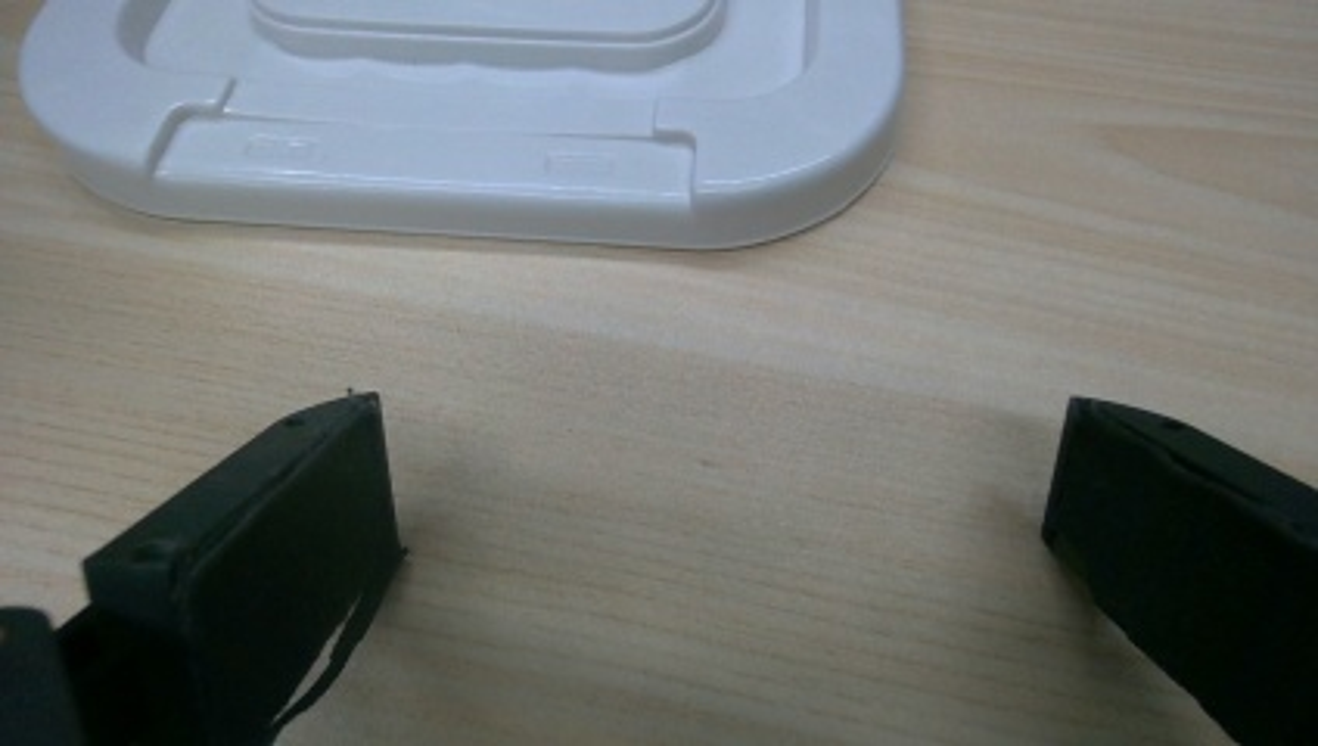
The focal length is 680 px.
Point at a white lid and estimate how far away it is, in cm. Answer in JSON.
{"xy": [651, 122], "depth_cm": 12.0}
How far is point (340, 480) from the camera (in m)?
0.071
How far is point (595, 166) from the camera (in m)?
0.116
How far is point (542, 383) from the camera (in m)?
0.109
